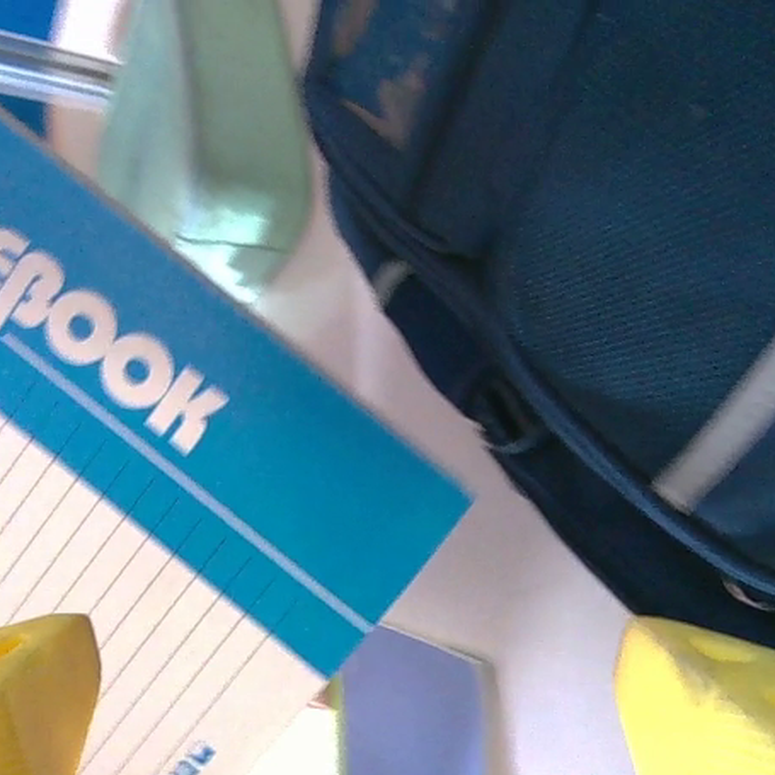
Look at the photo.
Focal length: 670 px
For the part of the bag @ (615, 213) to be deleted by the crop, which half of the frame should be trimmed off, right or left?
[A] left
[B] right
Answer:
[B]
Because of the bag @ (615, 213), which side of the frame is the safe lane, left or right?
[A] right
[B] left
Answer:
[B]
